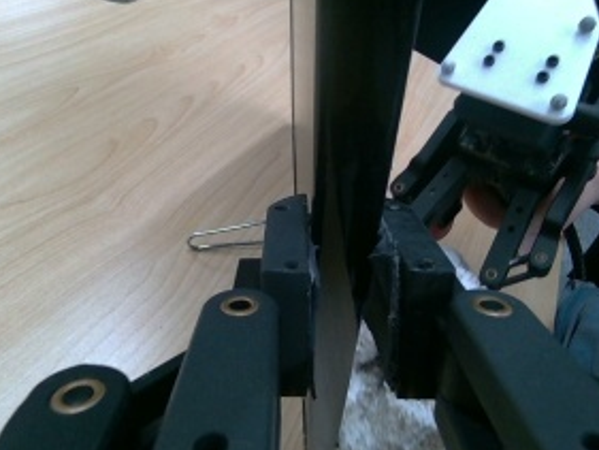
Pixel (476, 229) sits 0.406 m from the camera.
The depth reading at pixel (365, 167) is 0.078 m.
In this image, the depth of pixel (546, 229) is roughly 0.211 m.
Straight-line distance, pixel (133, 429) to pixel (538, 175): 0.204 m.
